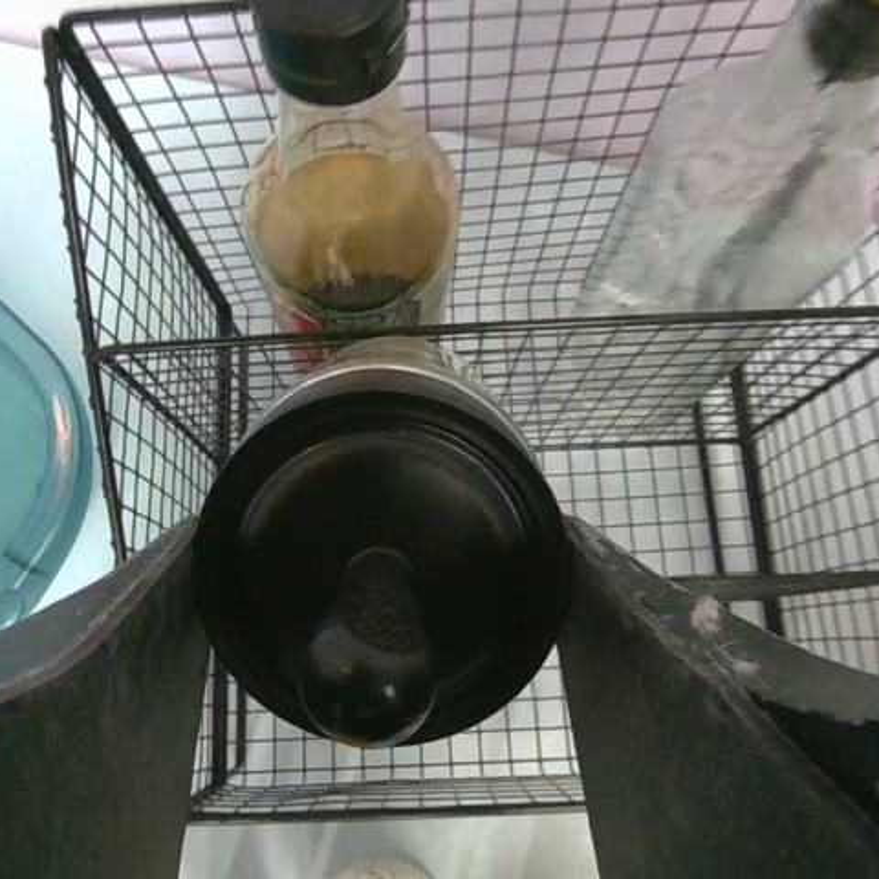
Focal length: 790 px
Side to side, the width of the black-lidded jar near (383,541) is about 0.061 m.
